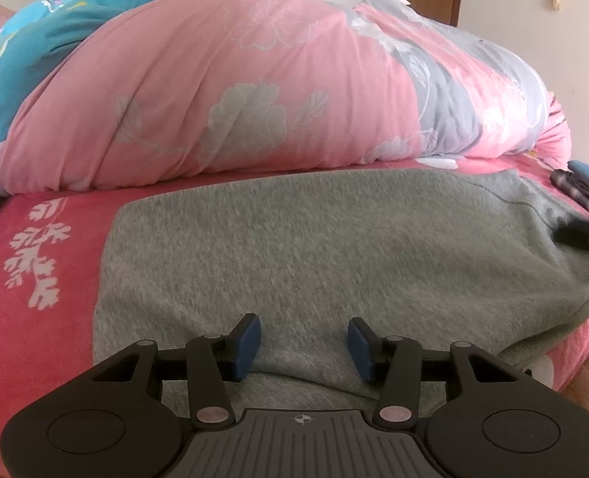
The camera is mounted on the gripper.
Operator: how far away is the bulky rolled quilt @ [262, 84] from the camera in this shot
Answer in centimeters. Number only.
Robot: 27.9
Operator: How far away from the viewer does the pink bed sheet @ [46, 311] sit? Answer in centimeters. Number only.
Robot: 14.9
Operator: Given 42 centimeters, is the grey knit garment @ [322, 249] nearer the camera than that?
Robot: yep
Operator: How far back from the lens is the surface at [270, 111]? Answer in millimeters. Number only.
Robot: 292
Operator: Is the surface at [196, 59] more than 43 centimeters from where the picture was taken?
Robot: nope
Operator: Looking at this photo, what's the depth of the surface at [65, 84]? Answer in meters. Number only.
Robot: 0.189
